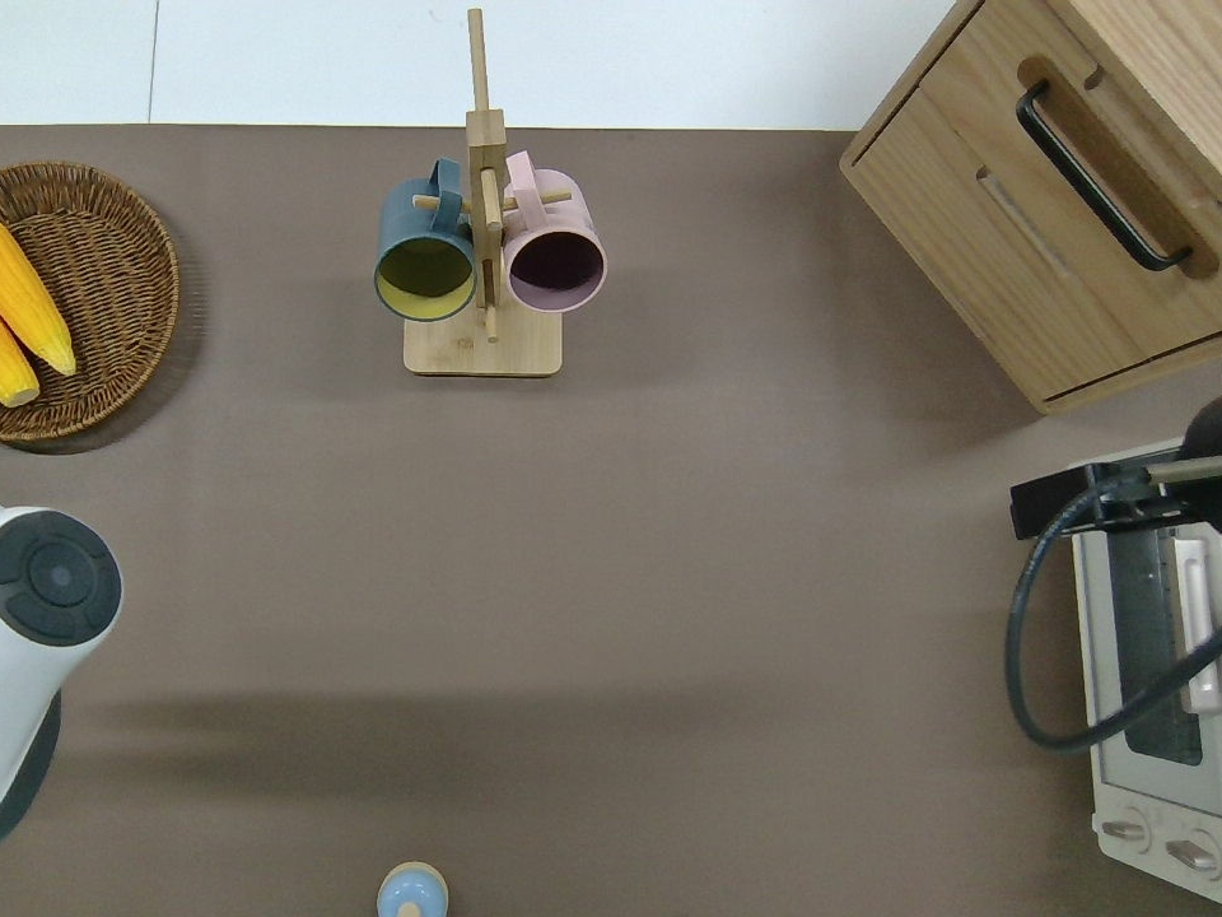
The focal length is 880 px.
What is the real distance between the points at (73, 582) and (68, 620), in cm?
2.0
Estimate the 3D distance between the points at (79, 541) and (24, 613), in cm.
4.7
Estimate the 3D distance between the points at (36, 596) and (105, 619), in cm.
3.6
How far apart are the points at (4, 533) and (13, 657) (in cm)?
5.8
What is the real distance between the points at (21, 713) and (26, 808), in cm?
5.4
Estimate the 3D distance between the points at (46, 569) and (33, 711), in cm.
6.6
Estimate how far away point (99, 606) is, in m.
0.432
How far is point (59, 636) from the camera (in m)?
0.410
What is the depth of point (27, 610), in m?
0.401
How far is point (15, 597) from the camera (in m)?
0.400
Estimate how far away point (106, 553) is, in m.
0.450
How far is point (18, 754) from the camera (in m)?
0.414
